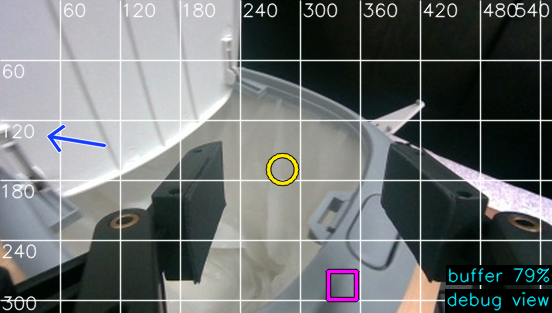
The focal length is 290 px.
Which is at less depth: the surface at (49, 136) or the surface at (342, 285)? surface at (342, 285)
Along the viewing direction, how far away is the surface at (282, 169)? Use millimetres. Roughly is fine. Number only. 278
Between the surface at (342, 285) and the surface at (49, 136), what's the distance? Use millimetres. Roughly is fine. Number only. 154
